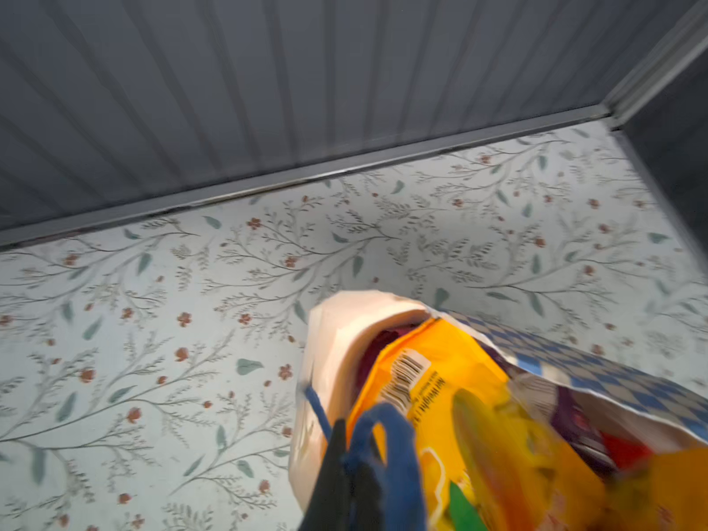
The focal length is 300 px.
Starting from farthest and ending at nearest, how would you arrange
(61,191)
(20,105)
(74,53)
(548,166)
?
(548,166) → (61,191) → (20,105) → (74,53)

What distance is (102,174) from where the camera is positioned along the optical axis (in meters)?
0.386

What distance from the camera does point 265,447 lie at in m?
0.331

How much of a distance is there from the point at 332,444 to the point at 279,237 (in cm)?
35.7

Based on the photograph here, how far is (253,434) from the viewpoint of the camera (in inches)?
13.17

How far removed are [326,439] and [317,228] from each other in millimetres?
316

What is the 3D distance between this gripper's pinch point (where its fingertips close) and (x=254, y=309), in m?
0.313

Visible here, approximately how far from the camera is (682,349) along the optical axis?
0.394 m

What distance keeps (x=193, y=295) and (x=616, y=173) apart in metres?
0.657

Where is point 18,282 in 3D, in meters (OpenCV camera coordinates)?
(-0.428, 0.019, 0.374)

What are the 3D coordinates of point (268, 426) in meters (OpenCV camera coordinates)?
(-0.098, 0.172, 0.338)

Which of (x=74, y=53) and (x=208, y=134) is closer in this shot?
(x=74, y=53)

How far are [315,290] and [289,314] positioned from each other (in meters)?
0.044

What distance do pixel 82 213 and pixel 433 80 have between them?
1.716 ft

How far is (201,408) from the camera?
1.115 feet

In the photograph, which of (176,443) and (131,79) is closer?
(131,79)

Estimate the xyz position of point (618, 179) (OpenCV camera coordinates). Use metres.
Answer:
(0.419, -0.127, 0.476)

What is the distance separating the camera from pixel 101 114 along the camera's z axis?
317mm

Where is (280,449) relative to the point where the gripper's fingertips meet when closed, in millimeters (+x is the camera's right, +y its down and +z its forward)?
(-81, 141, 237)

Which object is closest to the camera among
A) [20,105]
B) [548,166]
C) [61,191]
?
[20,105]

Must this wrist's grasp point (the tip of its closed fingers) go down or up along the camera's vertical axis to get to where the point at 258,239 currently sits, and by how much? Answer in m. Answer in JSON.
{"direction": "up", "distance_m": 0.084}

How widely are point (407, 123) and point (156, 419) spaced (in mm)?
497

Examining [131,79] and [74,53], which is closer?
[74,53]

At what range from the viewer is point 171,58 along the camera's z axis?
28.8 centimetres

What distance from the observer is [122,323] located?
365mm

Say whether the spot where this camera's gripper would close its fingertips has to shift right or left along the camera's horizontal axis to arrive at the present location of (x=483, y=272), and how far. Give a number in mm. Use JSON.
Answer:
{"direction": "right", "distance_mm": 181}

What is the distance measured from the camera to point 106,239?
0.399 meters
